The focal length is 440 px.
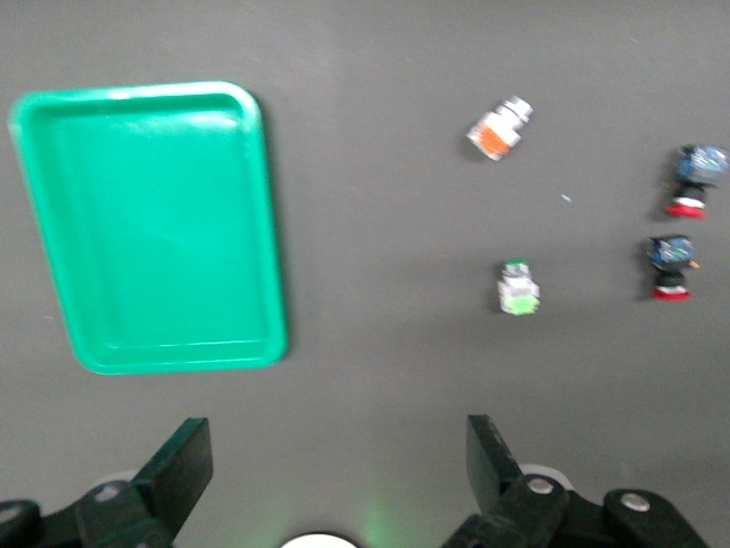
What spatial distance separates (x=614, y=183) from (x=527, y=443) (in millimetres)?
363

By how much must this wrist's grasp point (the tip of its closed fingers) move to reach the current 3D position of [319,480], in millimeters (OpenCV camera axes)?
(-60, 228, 470)

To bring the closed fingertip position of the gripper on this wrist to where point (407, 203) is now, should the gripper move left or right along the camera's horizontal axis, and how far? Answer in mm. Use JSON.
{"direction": "right", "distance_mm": 57}

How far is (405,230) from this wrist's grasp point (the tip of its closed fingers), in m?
0.39

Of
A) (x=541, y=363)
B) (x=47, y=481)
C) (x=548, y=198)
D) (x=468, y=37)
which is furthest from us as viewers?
(x=47, y=481)

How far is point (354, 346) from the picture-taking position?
1.884ft

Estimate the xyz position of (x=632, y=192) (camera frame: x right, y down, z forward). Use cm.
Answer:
(31.2, -10.2, 51.8)

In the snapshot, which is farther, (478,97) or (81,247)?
(81,247)

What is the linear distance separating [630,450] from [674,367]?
136 mm

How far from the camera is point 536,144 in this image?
50.3 centimetres

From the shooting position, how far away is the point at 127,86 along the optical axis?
1.591 ft

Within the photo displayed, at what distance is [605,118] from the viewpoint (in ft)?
1.62

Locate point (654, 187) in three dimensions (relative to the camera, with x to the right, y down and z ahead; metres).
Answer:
(0.337, -0.107, 0.517)

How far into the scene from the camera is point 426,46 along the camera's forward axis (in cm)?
47.4

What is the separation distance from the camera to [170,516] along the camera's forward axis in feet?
0.40

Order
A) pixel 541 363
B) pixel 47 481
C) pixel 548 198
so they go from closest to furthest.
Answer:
pixel 548 198 < pixel 541 363 < pixel 47 481

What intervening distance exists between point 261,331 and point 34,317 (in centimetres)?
29.3

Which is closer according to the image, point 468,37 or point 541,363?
point 468,37

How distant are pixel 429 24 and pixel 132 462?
68.7 centimetres

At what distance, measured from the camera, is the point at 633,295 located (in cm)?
55.5

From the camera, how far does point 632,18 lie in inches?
18.37

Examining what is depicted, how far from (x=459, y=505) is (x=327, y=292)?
37.7cm

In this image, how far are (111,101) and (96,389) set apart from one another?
1.227ft

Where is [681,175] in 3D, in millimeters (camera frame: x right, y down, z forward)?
(355, -117, 497)

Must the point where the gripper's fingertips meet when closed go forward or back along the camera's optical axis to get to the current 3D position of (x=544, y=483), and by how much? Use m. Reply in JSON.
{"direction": "back", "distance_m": 0.059}

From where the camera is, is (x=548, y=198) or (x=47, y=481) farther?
(x=47, y=481)

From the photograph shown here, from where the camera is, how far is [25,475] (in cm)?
63.3
